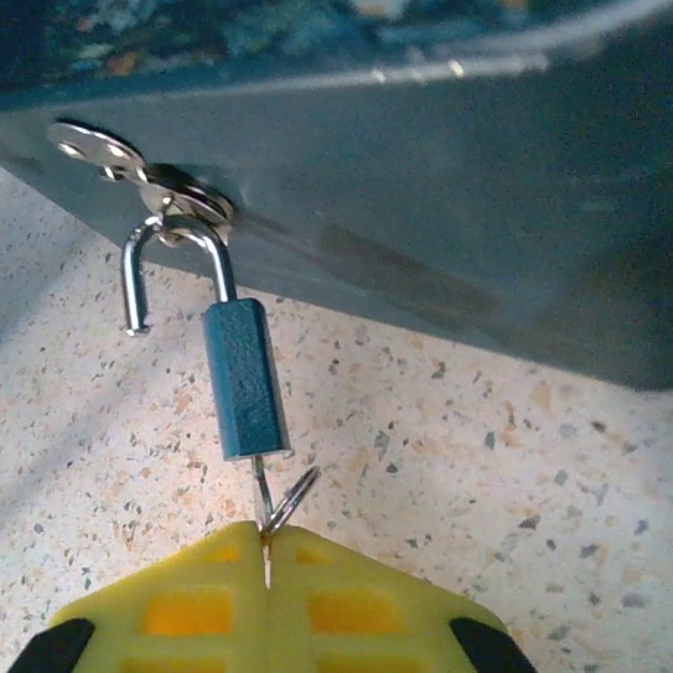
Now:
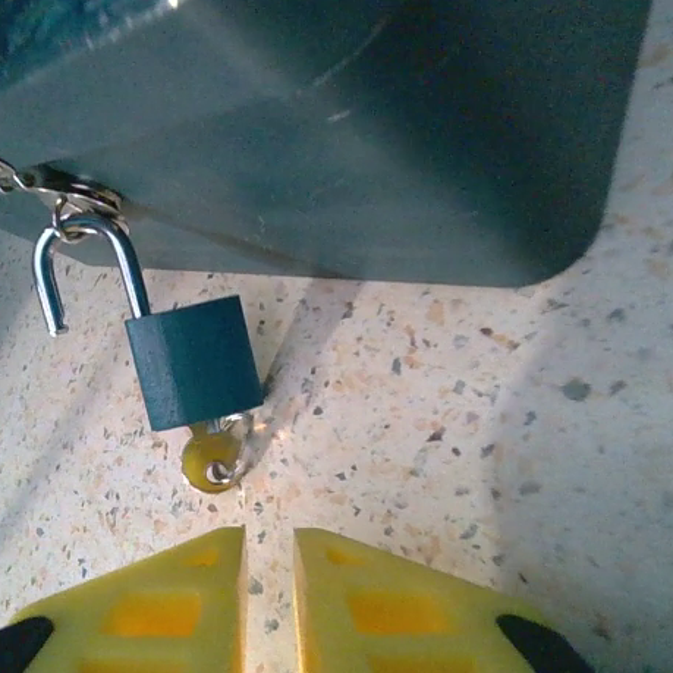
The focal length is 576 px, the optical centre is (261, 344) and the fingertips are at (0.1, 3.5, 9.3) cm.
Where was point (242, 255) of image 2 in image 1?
[333, 289]
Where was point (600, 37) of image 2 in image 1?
out of view
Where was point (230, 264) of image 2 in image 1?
[310, 294]
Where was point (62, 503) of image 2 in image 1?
[70, 503]
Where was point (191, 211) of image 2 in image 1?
[310, 238]
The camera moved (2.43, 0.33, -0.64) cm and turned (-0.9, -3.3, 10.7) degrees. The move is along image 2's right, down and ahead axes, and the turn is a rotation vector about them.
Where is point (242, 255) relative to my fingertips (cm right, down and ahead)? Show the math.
Same point in image 1: (333, 289)
Lens distortion: small
Corrected for the turn = (333, 289) rotated by (0.9, 3.3, -10.7) degrees = (354, 264)
Disparity in x = 354 − 242 = 112 px
Pixels from centre = 354 − 261 = 93 px
Depth = (focal length × move right − pixels from centre × move ahead) ÷ disparity = (576 × 2.43 − 93 × (-0.64)) ÷ 112 = (1399.68 − (-59.52)) ÷ 112 = 1459.2 ÷ 112 = 13.0 cm
Right of the camera = (x − centre x) × depth ÷ focal length = (242 − 261) × 13.0 ÷ 576 = -0.4 cm
Down from the camera = (y − centre y) × depth ÷ focal length = (255 − 344) × 13.0 ÷ 576 = -2.0 cm
Offset = (right, down, depth) − fingertips = (-0.4, -2.0, 13.0) − (0.1, 3.5, 9.3) = (-0.5, -5.5, 3.7) cm
Would the fingertips close on that exact spot? no
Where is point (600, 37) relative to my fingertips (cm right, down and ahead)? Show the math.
Same point in image 1: out of view, so can't triangulate
Depth by eye ≈ 7.7 cm
Right of the camera = (x − centre x) × depth ÷ focal length = (600 − 261) × 7.7 ÷ 576 = 4.5 cm
Down from the camera = (y − centre y) × depth ÷ focal length = (37 − 344) × 7.7 ÷ 576 = -4.1 cm
Offset = (right, down, depth) − fingertips = (4.5, -4.1, 7.7) − (0.1, 3.5, 9.3) = (4.4, -7.6, -1.6) cm
Would the fingertips close on that exact spot? no
